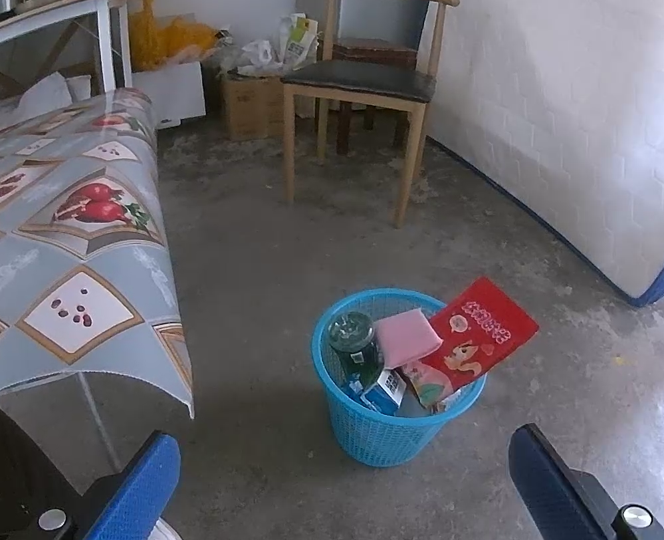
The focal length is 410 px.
Estimate the distance from the camera to the green bottle at (354,340). No need to be exact. -> 564 mm.
Estimate the distance from the camera to the white mattress at (612,81). No need to be exact. -> 924 mm.
Estimate the distance from the camera to the small blue-white carton at (386,390). No need to be exact. -> 510 mm.
Estimate the distance from the camera to the pink pack at (407,337). No need to be exact. -> 569 mm.
Estimate the distance from the camera to the wooden chair at (359,81). No need to be exact. -> 1019 mm.
Estimate the distance from the camera to the blue plastic trash basket at (393,427). No need to be exact. -> 476 mm.
Measure the straight-line distance from the small blue-white carton at (386,390) to the green bottle at (354,340). No need to be exact. -> 88 mm.
please estimate depth for the red snack bag at (479,337)
No need to be exact. -> 561 mm.
